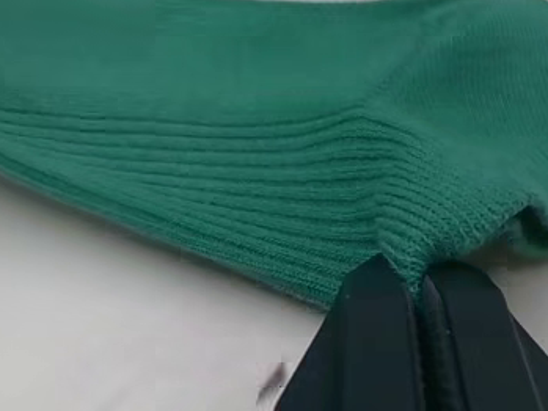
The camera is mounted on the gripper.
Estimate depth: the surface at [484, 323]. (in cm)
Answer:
Depth: 7.0cm.
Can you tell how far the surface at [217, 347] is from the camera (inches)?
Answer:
Around 4.3in.
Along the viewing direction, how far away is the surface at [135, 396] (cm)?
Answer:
The depth is 10.8cm.
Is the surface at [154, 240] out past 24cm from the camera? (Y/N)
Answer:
N
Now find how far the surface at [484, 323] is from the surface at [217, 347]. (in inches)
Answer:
My estimate is 2.1in.
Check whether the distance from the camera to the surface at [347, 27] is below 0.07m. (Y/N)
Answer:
N
